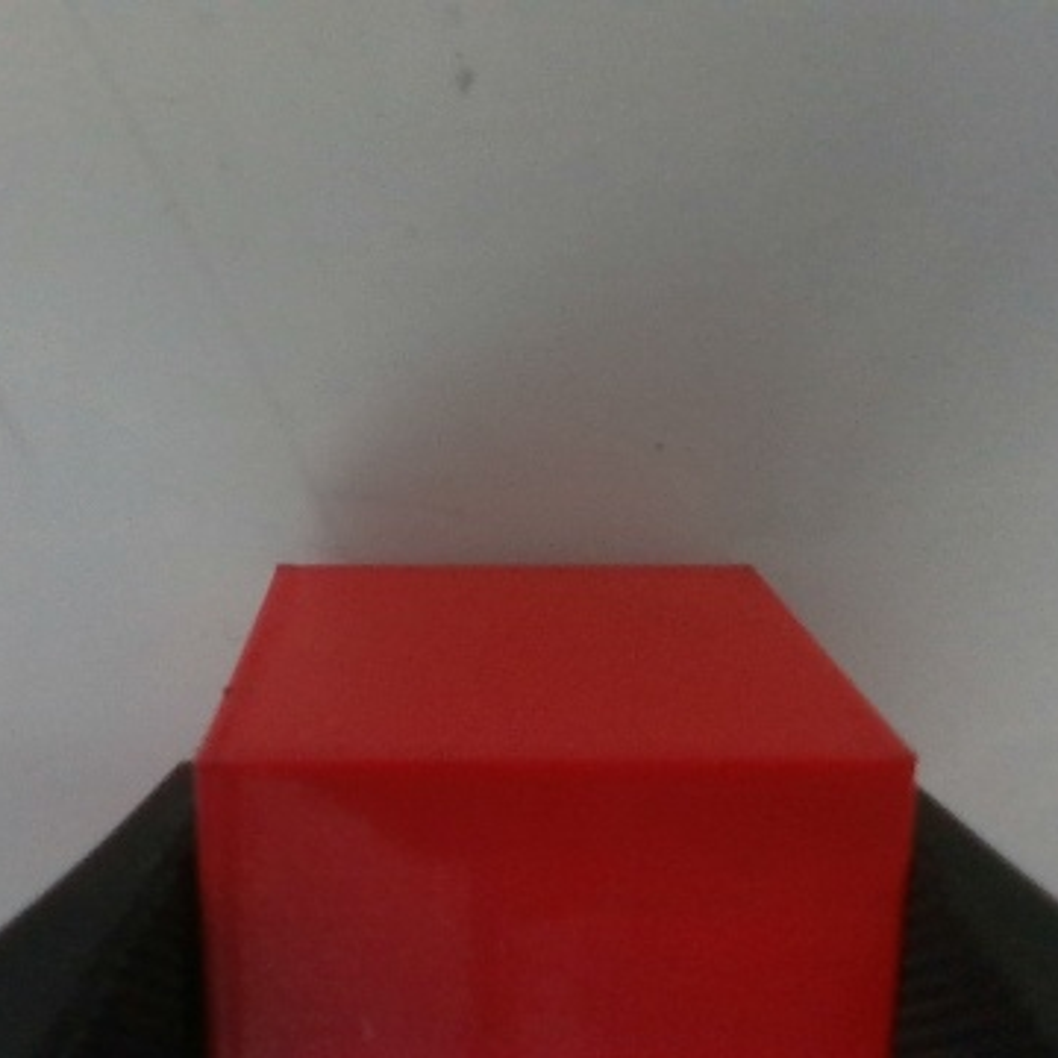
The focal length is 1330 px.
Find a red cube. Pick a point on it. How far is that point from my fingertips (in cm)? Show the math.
Where the fingertips would meet: at (530, 881), depth ~ 11.9 cm
Red cube: at (556, 774), depth ~ 9.4 cm
Ahead = object depth - fingertip depth = 9.4 - 11.9 = -2.5 cm
Right of the fingertips ~ 0.0 cm
Down from the fingertips ~ -1.4 cm
Total distance = sqrt(ahead**2 + right**2 + down**2) = sqrt((-2.5)**2 + 0.0**2 + (-1.4)**2) = 2.9 cm
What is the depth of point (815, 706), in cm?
11.0
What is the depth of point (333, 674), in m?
0.11
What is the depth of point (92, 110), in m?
0.13
